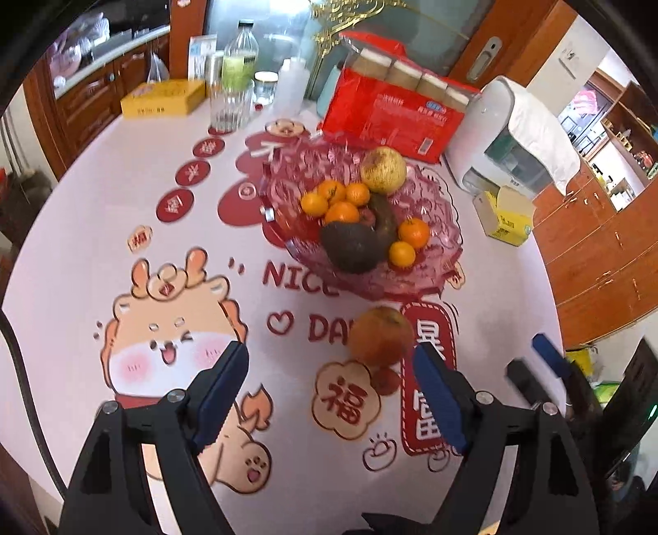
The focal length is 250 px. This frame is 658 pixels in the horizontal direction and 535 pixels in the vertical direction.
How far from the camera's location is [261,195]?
0.250 metres

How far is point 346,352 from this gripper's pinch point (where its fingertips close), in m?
0.158

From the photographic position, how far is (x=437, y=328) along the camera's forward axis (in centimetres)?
32.8

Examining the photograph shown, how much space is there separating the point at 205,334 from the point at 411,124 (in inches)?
19.35

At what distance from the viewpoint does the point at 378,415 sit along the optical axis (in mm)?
256

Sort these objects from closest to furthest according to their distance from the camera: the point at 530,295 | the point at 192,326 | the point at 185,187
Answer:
the point at 192,326 < the point at 185,187 < the point at 530,295

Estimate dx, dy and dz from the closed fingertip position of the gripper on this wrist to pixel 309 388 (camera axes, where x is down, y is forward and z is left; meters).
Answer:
(0.080, 0.120, 0.019)

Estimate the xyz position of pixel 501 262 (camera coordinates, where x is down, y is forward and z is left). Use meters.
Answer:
(-0.037, 0.447, -0.372)

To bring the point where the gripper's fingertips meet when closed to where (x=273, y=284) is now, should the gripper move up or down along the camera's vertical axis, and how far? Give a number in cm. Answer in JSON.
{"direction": "up", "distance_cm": 2.9}

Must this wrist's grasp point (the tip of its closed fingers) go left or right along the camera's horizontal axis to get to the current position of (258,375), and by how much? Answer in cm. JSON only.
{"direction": "left", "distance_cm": 7.1}

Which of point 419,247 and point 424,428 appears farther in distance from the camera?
point 419,247

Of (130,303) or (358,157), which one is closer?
(130,303)

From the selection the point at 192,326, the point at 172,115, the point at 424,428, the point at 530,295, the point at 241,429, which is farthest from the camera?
the point at 530,295

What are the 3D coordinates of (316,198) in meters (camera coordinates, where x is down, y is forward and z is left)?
(-0.103, 0.310, 0.014)

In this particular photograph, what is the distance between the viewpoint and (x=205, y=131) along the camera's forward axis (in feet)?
1.215

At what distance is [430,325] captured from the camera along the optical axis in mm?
327

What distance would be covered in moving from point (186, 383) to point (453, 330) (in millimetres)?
352

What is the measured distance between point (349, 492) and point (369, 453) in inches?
2.12

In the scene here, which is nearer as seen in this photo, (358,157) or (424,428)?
(424,428)

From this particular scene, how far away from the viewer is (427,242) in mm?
322

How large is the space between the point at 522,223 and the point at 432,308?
35.3 cm

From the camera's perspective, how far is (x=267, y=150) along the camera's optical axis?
0.385 metres

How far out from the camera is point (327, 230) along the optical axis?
0.272 m

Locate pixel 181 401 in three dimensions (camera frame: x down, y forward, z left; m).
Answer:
(0.042, 0.069, 0.050)

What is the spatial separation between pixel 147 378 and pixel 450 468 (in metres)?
0.390

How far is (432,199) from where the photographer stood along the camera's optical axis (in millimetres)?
358

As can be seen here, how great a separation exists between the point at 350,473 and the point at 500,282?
1.405ft
